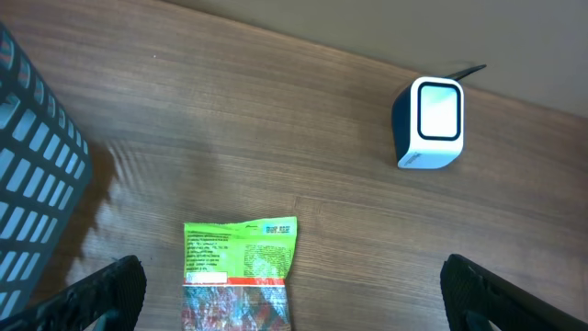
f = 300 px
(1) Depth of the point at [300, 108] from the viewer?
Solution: 47.9 cm
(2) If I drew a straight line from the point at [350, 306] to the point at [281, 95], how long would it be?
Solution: 32.6 cm
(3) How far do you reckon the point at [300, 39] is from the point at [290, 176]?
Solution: 25.6 cm
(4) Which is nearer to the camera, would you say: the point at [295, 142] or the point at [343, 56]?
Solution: the point at [295, 142]
